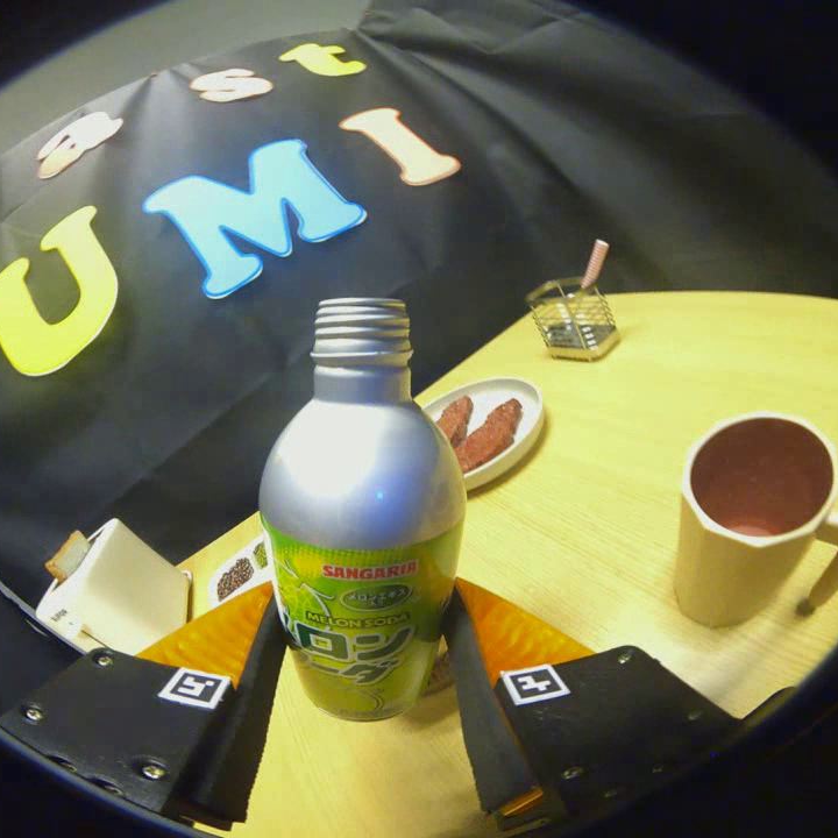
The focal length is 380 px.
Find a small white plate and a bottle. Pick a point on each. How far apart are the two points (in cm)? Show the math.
Small white plate: pixel (488, 391), depth ≈ 50.2 cm
Bottle: pixel (363, 484), depth ≈ 9.1 cm
Difference across the image ≈ 18.6 cm
Depth difference = 50.2 - 9.1 = 41.1 cm
Distance = sqrt(difference across the image^2 + depth difference^2) = sqrt(18.6^2 + 41.1^2) = 45.1 cm
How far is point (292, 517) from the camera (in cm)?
9.4
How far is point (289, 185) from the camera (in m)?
0.57
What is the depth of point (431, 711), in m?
0.18
